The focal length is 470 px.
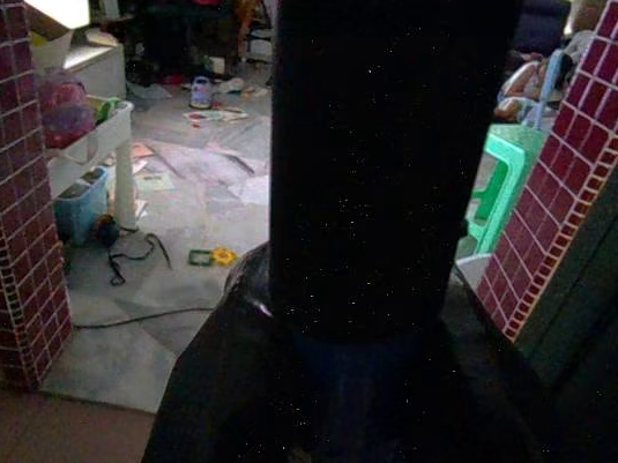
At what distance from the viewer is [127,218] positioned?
1.450 meters

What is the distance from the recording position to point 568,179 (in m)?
0.740

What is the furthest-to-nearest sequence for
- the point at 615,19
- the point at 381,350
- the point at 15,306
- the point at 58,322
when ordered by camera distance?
the point at 58,322, the point at 15,306, the point at 615,19, the point at 381,350

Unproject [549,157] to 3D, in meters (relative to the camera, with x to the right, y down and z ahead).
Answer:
(0.404, -0.125, 0.807)

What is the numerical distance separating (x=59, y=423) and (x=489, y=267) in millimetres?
907

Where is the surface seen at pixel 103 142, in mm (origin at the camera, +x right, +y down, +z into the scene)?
(-515, -223, 1160)

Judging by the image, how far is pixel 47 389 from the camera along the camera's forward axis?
0.967m

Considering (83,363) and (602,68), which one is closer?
(602,68)

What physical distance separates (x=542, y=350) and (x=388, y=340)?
2.872 ft

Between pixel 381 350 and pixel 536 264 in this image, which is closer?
pixel 381 350

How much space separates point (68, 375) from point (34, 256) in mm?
301

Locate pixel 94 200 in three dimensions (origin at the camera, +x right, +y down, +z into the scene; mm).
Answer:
(-638, -93, 1374)

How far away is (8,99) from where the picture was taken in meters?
0.718

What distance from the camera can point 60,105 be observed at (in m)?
0.989

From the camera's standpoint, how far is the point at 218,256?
4.742 feet

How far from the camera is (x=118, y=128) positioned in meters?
1.239

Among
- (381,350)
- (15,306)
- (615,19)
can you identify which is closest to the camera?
(381,350)

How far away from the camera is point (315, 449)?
2.75 inches

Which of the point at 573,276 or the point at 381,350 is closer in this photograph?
the point at 381,350

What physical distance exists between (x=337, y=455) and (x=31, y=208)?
0.914m

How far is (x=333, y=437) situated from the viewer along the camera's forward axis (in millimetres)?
72

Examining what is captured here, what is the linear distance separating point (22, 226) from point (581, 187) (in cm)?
91.5
